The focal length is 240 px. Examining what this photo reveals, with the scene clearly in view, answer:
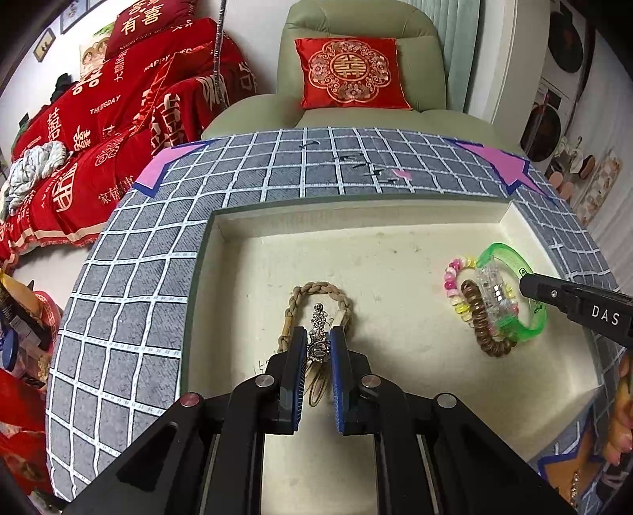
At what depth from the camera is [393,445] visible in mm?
50

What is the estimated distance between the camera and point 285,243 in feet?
0.63

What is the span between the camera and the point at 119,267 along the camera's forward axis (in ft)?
0.60

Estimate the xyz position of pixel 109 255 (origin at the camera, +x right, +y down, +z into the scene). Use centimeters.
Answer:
(-22.6, -1.7, 19.0)

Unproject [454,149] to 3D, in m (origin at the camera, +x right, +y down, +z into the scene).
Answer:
(0.222, -0.199, 0.321)

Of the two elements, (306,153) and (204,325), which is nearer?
(204,325)

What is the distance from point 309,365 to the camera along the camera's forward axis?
0.436 ft

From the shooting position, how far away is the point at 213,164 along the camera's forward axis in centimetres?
28.1

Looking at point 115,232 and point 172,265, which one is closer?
point 172,265

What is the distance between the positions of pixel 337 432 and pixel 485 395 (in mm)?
98

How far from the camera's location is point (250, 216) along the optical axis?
17.9 cm

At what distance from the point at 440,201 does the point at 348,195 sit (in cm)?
8.3

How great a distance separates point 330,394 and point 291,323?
49mm

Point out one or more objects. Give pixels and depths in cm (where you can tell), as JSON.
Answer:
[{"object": "shallow cream rectangular tray", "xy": [222, 277], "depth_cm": 16.7}, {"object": "pale green armchair", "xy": [356, 35]}, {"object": "red embroidered cushion", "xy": [351, 73], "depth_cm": 66.8}, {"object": "tan braided cord bracelet", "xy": [323, 291]}]

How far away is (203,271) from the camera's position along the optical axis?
0.474 ft

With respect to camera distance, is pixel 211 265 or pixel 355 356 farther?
pixel 211 265

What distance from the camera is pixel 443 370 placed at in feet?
0.43

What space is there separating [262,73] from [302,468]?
1.66 m
